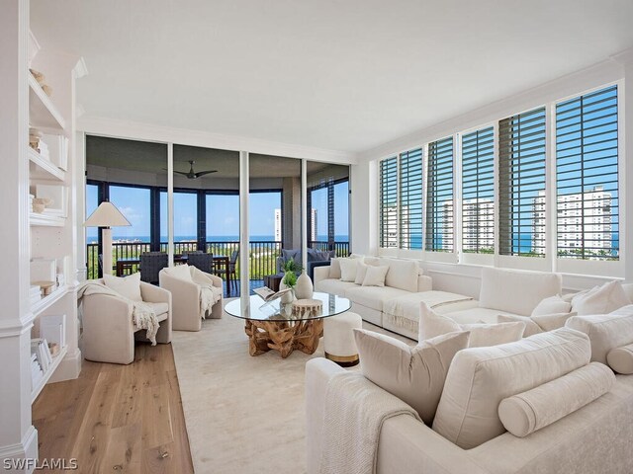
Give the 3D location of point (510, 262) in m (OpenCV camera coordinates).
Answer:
(2.21, 0.29, 3.92)

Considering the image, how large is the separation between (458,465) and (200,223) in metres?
5.03

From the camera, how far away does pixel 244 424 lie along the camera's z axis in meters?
2.20

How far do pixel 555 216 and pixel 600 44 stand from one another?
1529mm

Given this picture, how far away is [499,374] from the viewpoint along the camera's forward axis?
42.9 inches

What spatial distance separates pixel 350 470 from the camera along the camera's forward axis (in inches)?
47.7

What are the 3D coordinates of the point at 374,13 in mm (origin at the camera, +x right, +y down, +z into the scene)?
(389, -1505, 2312)

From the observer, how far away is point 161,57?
2895mm

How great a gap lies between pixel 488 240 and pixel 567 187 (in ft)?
3.40

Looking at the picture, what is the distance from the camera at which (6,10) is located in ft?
5.48

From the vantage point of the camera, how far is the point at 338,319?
315 cm

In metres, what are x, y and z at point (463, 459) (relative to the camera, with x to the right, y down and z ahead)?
(0.40, 0.61, 0.94)

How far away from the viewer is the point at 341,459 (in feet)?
4.17

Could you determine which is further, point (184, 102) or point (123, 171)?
point (123, 171)

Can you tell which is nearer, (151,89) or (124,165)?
(151,89)

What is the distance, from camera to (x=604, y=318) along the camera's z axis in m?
1.60

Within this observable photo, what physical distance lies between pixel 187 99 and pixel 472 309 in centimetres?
380

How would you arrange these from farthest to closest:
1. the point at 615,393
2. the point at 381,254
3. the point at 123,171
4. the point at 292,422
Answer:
1. the point at 381,254
2. the point at 123,171
3. the point at 292,422
4. the point at 615,393

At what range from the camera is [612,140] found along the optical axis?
3.04 meters

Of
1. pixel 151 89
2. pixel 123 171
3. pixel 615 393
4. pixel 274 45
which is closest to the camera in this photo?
pixel 615 393

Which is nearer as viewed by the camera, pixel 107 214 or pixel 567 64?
pixel 567 64

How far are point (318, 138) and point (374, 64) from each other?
247 centimetres

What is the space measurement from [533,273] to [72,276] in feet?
13.8
